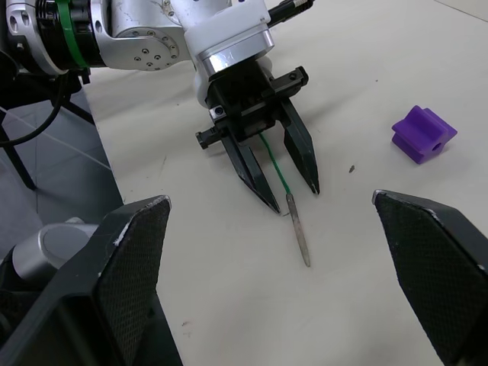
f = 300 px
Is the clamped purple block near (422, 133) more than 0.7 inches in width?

Yes

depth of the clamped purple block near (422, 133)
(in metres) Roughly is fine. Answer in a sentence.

The clamped purple block near (422, 133) appears at a camera distance of 0.21 metres.

